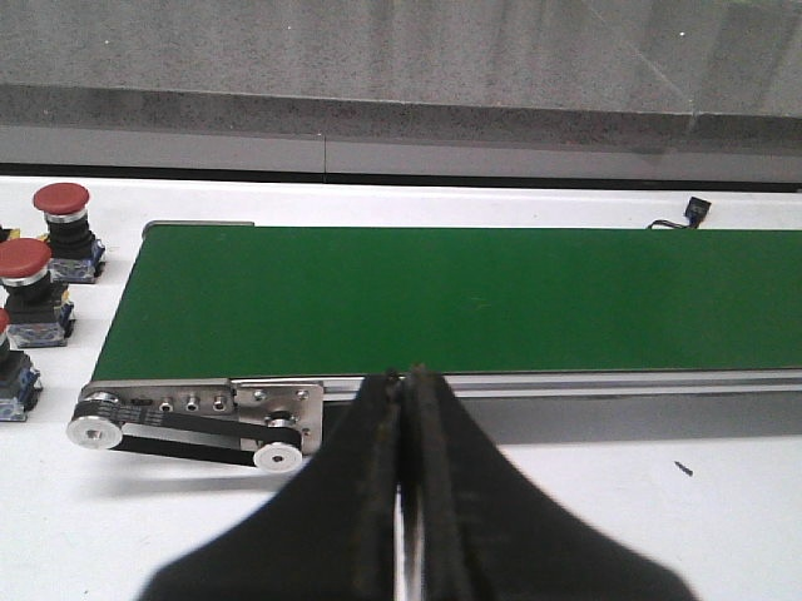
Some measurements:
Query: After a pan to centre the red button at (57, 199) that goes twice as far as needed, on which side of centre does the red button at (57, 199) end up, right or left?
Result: Right
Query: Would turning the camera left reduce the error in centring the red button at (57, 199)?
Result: Yes
